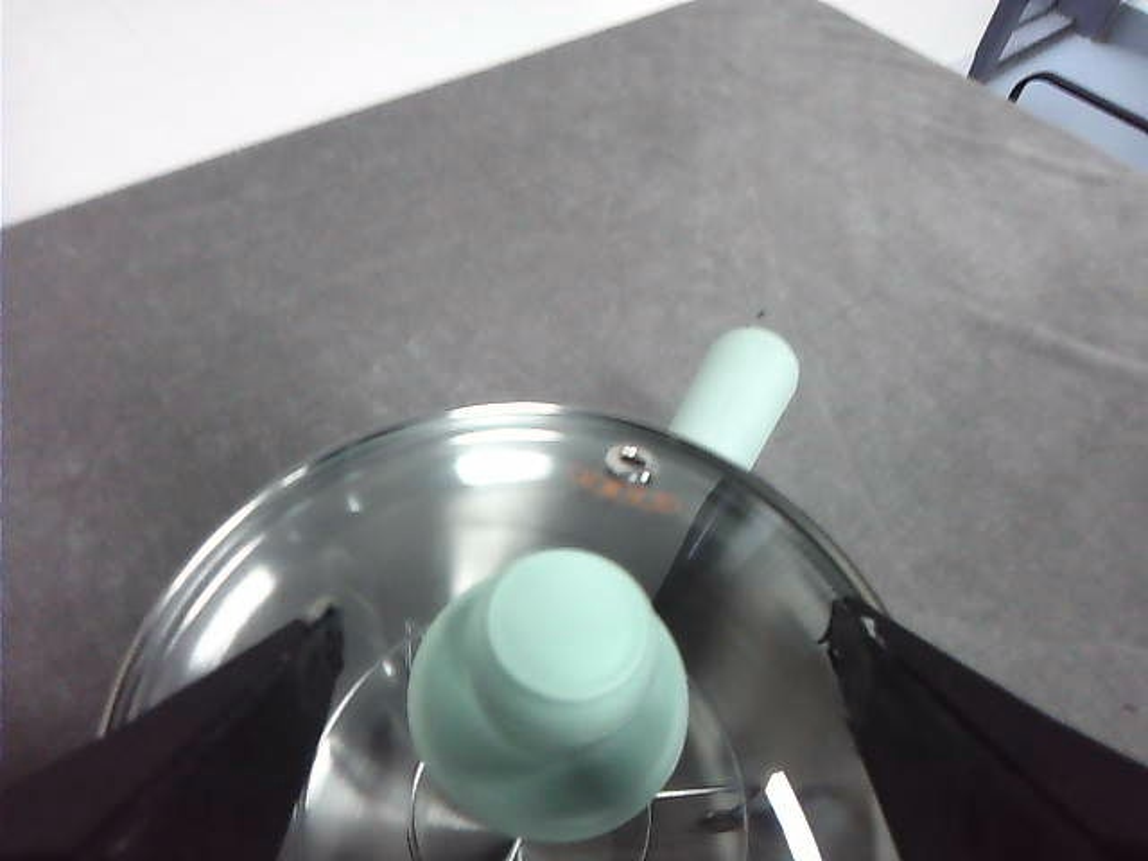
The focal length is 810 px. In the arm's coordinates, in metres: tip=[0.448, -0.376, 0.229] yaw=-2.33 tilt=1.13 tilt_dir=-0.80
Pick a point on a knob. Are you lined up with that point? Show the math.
Knob: pixel (547, 693)
Where the gripper would land if lowered vertically: (591, 642)
Error right in the image ~ -0.007 m
Error up in the image ~ -0.008 m
Image right, in the arm's axes = (cos(yaw), sin(yaw)) = (cos(-2.33), sin(-2.33)) = (-0.688, -0.725)
Image up, in the arm's axes = (-sin(yaw), cos(yaw)) = (0.725, -0.688)
Move = error right * image right + error up * image up = -0.007 * (-0.688, -0.725) + (-0.008) * (0.725, -0.688) = (-0.001, 0.011) m
Goal = tip + move = (0.448, -0.376) + (-0.001, 0.011) = (0.447, -0.365) m
Distance to move = sqrt((-0.001)**2 + 0.011**2) = 0.011 m
Lined up (within 0.02 m)? 0.011 < 0.02, so yes
